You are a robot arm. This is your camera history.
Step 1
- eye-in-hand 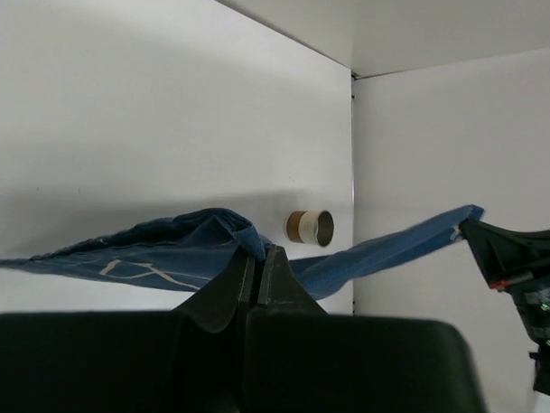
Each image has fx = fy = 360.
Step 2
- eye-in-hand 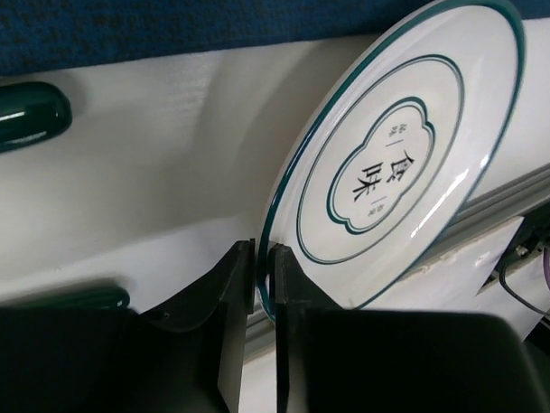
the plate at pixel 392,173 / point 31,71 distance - 162 mm
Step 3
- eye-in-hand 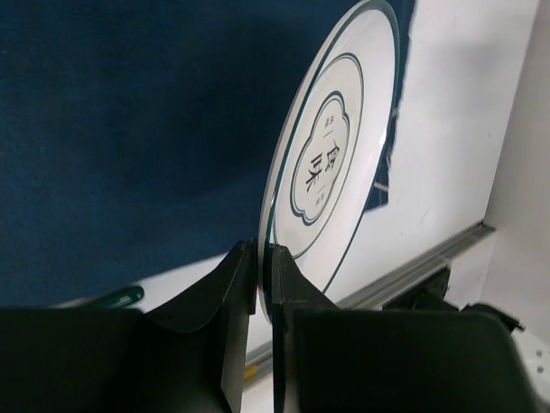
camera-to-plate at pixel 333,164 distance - 215 mm
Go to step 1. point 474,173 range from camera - 870 mm
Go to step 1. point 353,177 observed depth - 1019 mm
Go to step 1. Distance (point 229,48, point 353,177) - 536 mm
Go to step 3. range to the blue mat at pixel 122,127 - 236 mm
